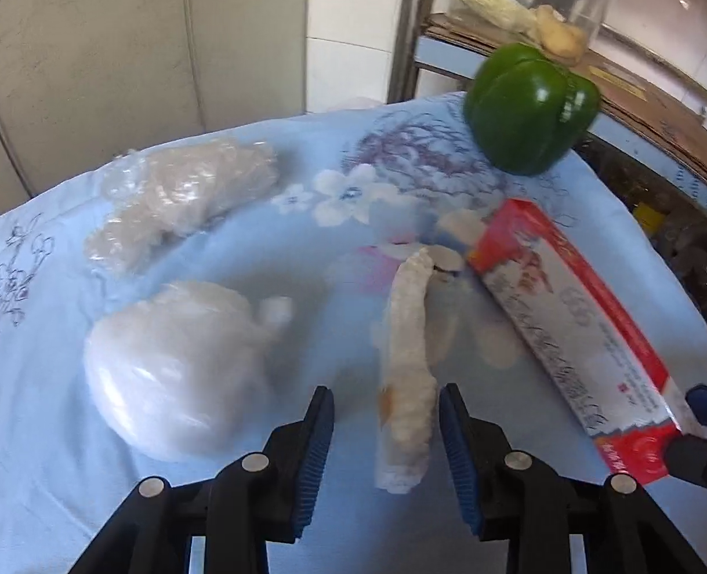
How far does the camera sit from point (323, 414)? [millimetres] Tell me briefly. 107 millimeters from the camera.
Estimate the camera's range to point (112, 106). [millimetres] Tell me briefly. Depth: 463 millimeters.
What is the depth separation between point (432, 372) and point (369, 97), the farther of the two? [millimetres] Answer in a sentence. That's about 740 millimeters.
In this image, which is closer: point (319, 458) or point (355, 162)? Answer in a sentence. The closer one is point (319, 458).
How far is point (369, 97) from point (291, 335)? [millimetres] Tell me briefly. About 911 millimeters.
Give me the depth of point (291, 335). [millimetres] Tell me briefly. Close to 147 millimeters.
